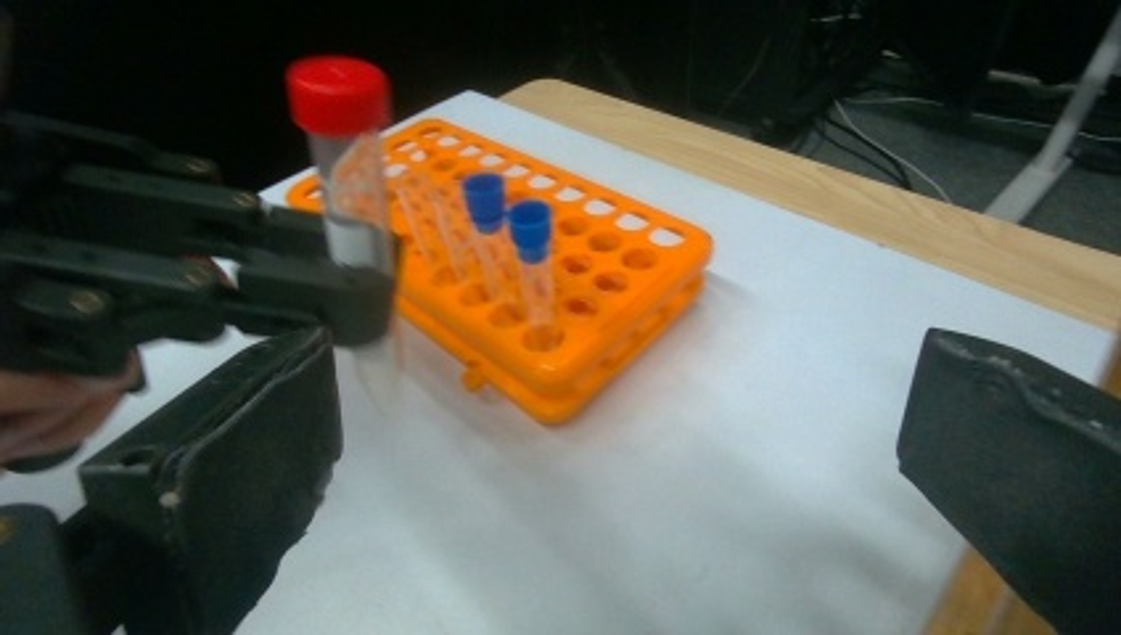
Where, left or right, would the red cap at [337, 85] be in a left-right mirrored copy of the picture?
right
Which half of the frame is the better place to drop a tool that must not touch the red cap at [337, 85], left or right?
right
